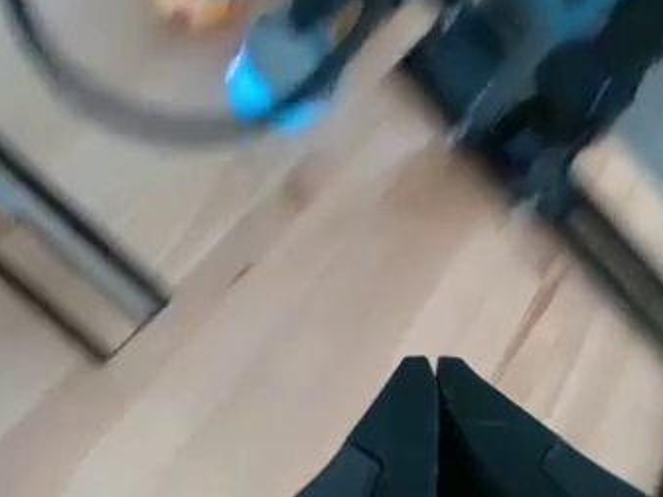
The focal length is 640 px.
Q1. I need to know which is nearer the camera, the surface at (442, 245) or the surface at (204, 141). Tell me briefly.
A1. The surface at (204, 141) is the nearer one.

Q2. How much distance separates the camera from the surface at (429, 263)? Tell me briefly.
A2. Maybe 24.0 inches.

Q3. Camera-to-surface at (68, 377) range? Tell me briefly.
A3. 17.3 inches, roughly.

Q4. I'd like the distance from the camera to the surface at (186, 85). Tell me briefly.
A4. Its depth is about 14.9 inches.

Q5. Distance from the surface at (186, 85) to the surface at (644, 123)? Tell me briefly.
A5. They're about 92.5 inches apart.

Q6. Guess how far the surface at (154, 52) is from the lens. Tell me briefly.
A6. I'd say 14.8 inches.

